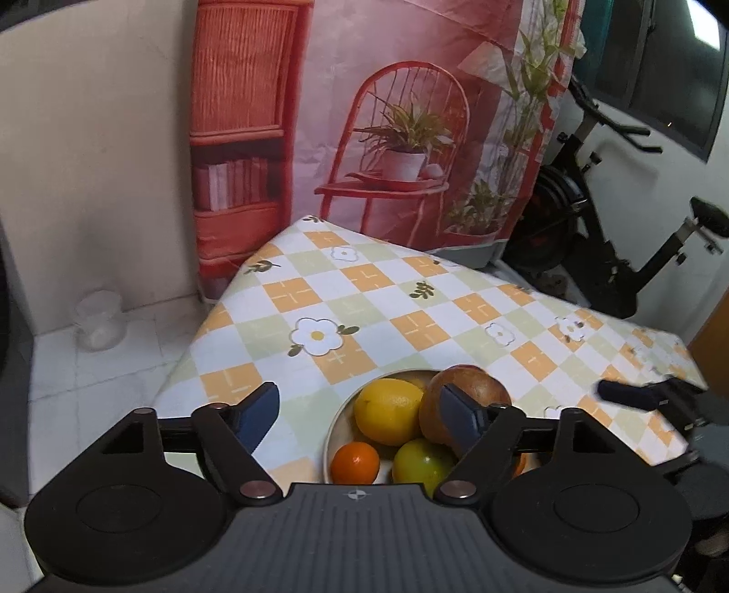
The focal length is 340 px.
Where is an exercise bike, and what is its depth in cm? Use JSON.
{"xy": [545, 239], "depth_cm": 130.2}
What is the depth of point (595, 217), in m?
1.086
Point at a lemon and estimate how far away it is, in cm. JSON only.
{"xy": [386, 408], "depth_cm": 24.0}
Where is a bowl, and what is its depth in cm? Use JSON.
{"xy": [342, 431], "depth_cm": 25.4}
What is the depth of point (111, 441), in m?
0.069
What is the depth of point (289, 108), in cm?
57.8
